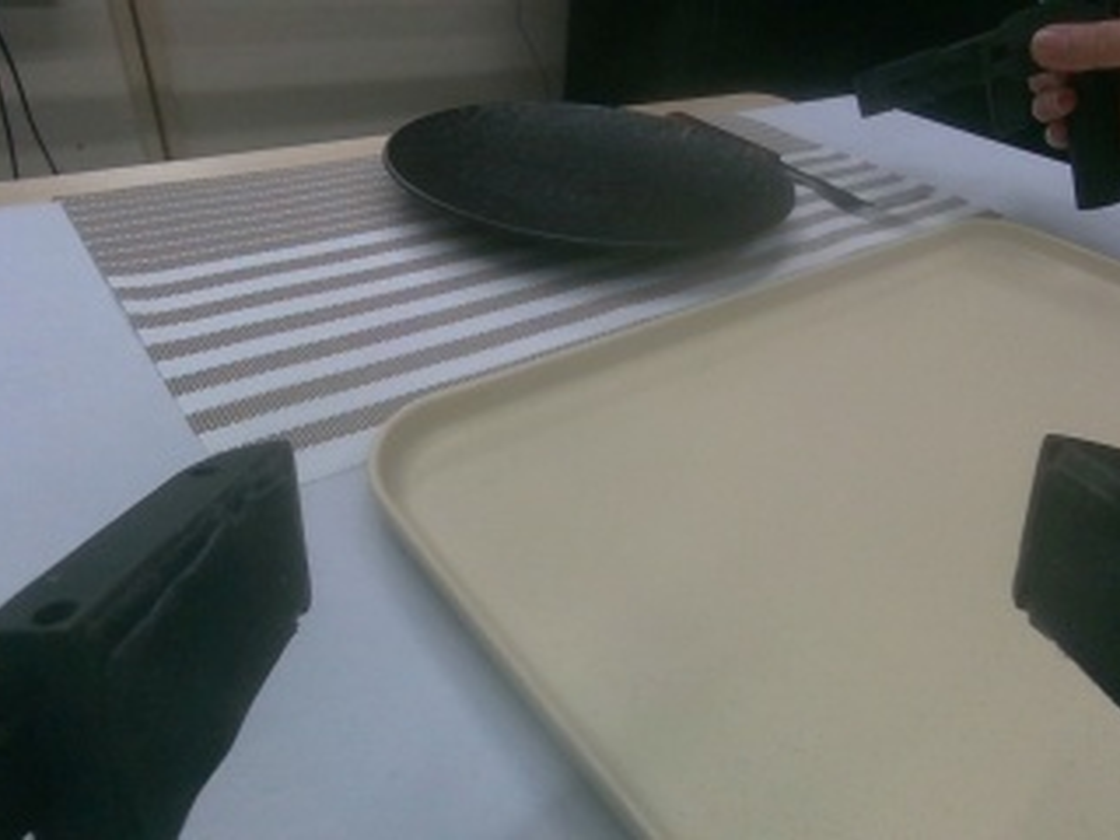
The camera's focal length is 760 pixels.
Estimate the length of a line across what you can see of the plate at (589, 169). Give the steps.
Physical size ~ 20.3 cm
Edges: (383, 158), (791, 195)
Size in the image = sqrt((791 - 383)**2 + (195 - 158)**2) = 410 px
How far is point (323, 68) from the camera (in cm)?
146.5
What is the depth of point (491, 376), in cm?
24.5
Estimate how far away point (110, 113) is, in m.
1.264
